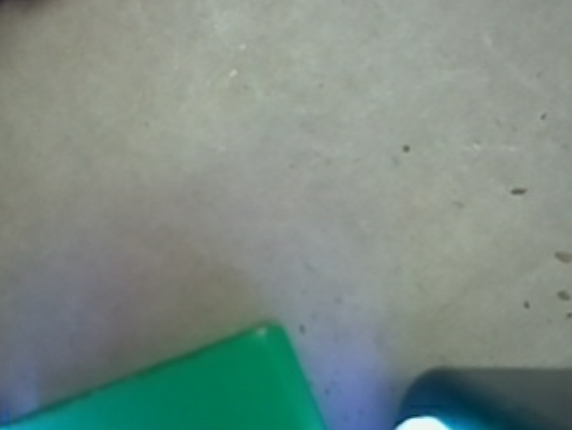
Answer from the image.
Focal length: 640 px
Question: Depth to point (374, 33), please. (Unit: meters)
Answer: 0.072

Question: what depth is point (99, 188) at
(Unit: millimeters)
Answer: 70

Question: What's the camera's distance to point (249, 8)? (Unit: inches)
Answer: 2.8

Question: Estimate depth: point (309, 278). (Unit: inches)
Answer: 2.7

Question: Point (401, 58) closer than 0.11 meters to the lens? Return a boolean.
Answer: True

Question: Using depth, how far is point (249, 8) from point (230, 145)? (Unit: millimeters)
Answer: 16

